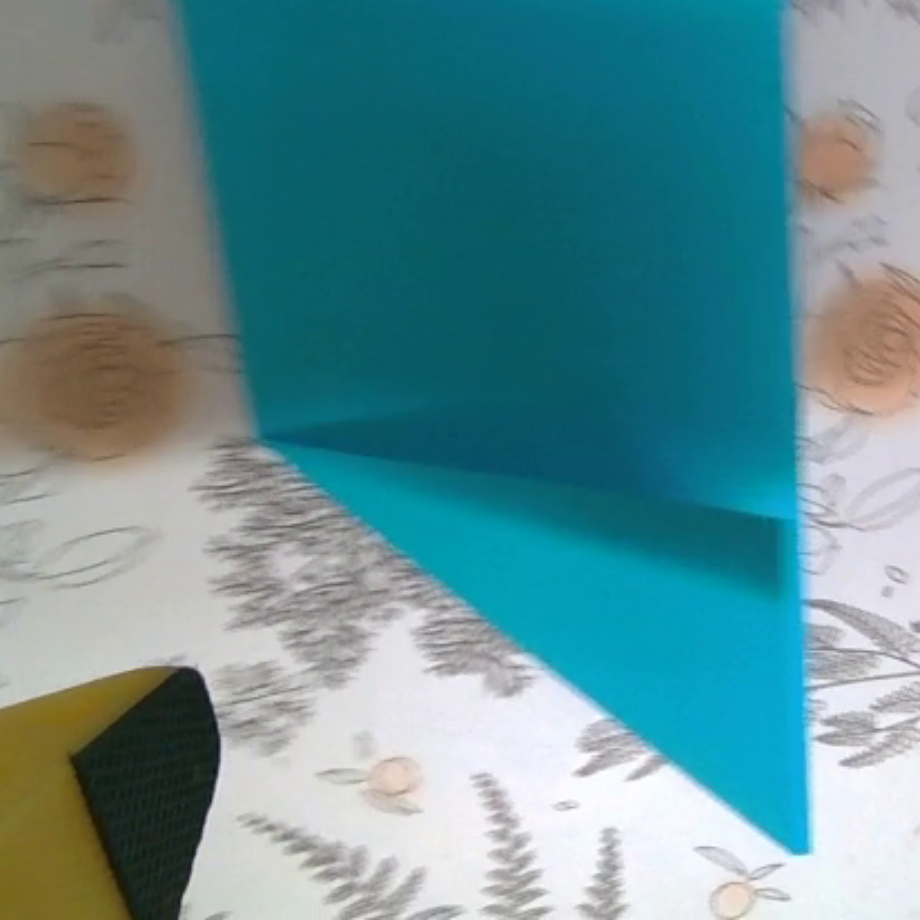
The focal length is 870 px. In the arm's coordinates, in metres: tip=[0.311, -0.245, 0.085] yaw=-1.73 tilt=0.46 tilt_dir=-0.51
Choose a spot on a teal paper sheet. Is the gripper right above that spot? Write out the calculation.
Teal paper sheet: pixel (486, 72)
Going straight down, the gripper lands at: (511, 561)
Offset right in the image ≈ -0.002 m
Offset up in the image ≈ 0.091 m
Image right, in the arm's axes = (cos(yaw), sin(yaw)) = (cos(-1.73), sin(-1.73)) = (-0.159, -0.987)
Image up, in the arm's axes = (-sin(yaw), cos(yaw)) = (0.987, -0.159)
Move = offset right * image right + offset up * image up = -0.002 * (-0.159, -0.987) + 0.091 * (0.987, -0.159) = (0.090, -0.012) m
Target = tip + move = (0.311, -0.245) + (0.090, -0.012) = (0.401, -0.257) m
Length of the move = sqrt(0.090^2 + (-0.012)^2) = 0.091 m
Lined up (within 0.02 m)? 0.091 >= 0.02, so no
